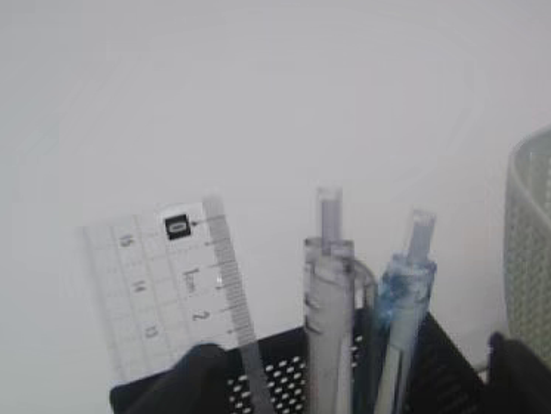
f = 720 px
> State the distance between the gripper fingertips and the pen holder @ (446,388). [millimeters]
47 mm
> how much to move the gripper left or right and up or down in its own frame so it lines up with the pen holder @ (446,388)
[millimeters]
20 mm to the right, 24 mm down
